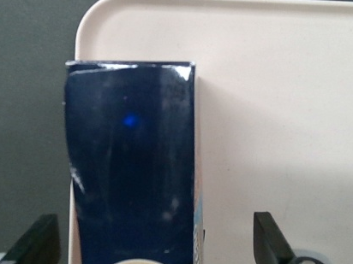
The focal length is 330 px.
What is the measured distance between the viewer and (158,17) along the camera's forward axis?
215 millimetres

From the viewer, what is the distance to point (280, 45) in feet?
0.70

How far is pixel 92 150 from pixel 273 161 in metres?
0.13

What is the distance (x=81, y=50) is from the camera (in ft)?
0.71

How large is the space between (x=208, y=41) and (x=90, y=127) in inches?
4.55

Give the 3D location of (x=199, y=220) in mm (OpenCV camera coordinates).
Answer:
(11, 44, 171)

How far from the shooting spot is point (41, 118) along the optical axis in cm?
22.9

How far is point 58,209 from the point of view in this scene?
0.23 meters

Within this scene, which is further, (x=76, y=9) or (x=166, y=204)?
(x=76, y=9)

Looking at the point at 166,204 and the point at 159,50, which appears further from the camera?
the point at 159,50

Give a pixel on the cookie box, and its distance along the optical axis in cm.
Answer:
(133,179), 13.3 cm

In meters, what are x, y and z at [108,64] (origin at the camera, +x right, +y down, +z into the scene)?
(-0.027, -0.027, 0.129)

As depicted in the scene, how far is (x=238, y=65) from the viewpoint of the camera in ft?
0.71

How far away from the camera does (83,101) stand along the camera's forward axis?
131mm

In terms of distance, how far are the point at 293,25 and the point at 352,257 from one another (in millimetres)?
159

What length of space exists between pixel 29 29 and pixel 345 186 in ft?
0.78

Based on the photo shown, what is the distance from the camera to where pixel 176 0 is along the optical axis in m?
0.21

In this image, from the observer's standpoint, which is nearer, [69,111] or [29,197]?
[69,111]
